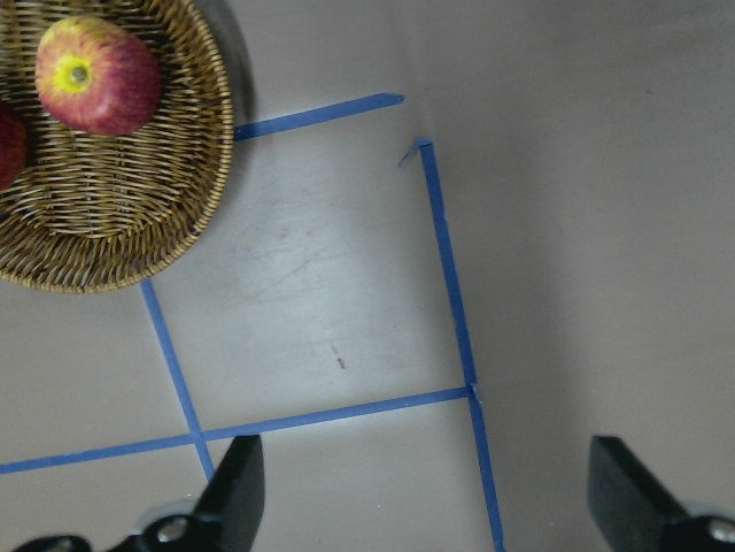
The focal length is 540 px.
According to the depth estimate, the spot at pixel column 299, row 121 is 387mm from the camera.
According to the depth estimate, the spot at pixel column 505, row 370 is 444mm from the camera.
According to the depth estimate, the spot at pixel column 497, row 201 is 401mm from the camera.
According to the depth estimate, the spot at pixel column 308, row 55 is 373mm from the camera.
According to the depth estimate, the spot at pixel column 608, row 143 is 386mm from the camera.
